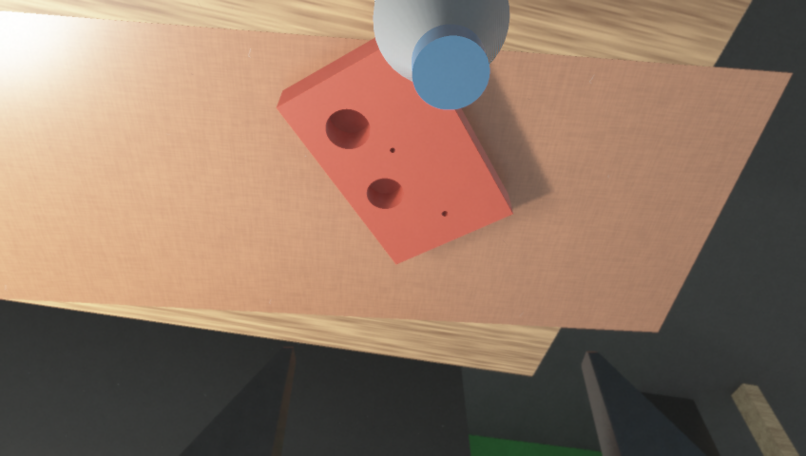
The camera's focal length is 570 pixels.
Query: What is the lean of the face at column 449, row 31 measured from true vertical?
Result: 1°
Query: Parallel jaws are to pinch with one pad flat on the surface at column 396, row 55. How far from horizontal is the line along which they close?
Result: 25°
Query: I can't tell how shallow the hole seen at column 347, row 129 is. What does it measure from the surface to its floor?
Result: 2.6cm
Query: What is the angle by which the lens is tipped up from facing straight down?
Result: 38°
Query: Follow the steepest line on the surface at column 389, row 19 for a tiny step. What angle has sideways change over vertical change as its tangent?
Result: 26°
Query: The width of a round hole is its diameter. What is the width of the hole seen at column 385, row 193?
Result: 3.0cm
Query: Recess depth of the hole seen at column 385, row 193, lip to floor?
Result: 2.2cm
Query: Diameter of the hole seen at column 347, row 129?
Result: 3.3cm
